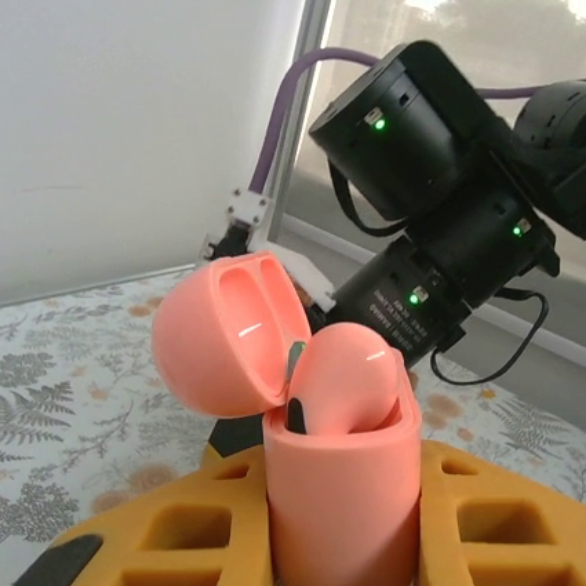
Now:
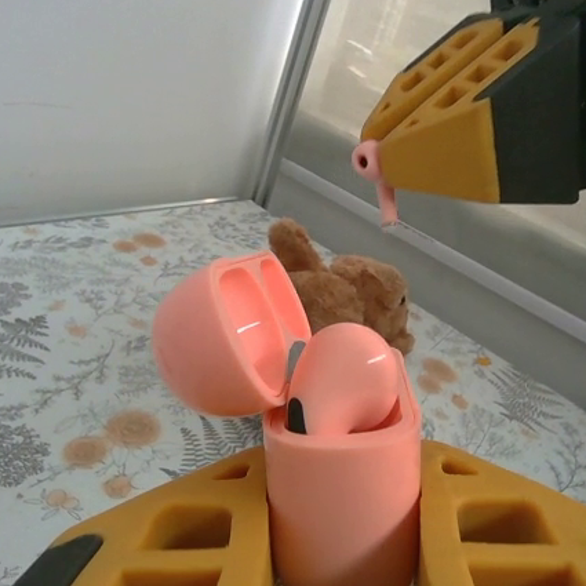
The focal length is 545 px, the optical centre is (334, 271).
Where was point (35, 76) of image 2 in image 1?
[50, 163]
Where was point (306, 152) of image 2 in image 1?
[305, 206]
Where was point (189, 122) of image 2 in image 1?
[193, 189]
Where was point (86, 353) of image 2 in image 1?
[108, 414]
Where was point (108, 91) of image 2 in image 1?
[116, 169]
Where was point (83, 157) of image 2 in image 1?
[97, 231]
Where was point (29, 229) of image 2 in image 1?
[51, 302]
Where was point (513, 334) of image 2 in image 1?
[518, 365]
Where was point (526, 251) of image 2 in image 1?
[521, 284]
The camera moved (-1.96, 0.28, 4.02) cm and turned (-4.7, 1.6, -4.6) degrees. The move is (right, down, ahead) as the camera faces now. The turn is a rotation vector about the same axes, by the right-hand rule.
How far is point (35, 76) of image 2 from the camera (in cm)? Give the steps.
Same point in image 1: (50, 163)
Lens distortion: small
With the camera's turn undone = (50, 163) rotated by (4.7, -1.6, 4.6) degrees = (36, 90)
Parallax in y = 90 - 76 = 14 px
Pixels from centre = 90 - 271 = -181 px
Depth = (focal length * move down - pixels from centre * move ahead) / parallax = (545 * 0.28 - (-181) * 4.02) / 14 = (152.6 - (-727.62)) / 14 = 880.22 / 14 = 62.9 cm
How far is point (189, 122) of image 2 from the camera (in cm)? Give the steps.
Same point in image 1: (193, 189)
Lens distortion: small
With the camera's turn undone = (193, 189) rotated by (4.7, -1.6, 4.6) degrees = (183, 130)
Parallax in y = 130 - 122 = 8 px, too small to triangulate
Depth by eye ≈ 82.8 cm
